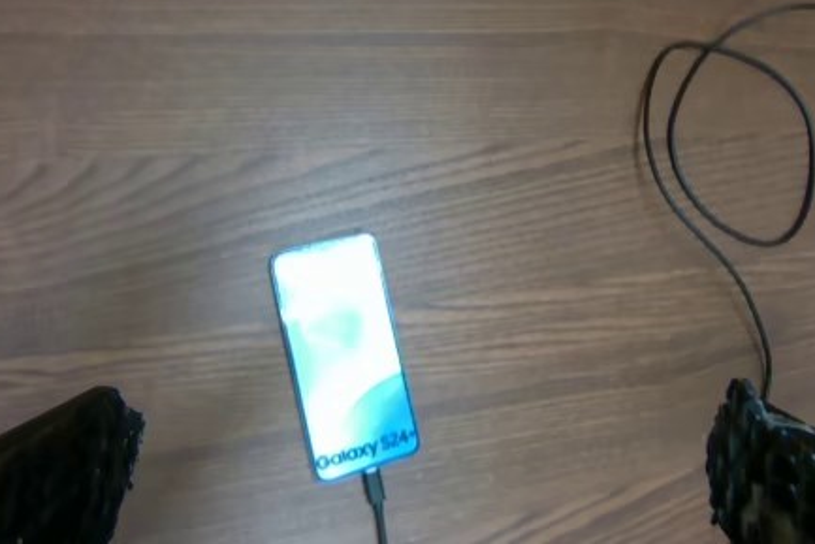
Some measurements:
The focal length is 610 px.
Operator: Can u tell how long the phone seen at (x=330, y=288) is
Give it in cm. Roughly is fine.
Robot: Probably 16 cm.
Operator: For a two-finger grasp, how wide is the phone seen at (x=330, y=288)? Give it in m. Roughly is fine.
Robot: Around 0.07 m across.
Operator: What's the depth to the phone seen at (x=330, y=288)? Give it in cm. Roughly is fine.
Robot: Approximately 43 cm.
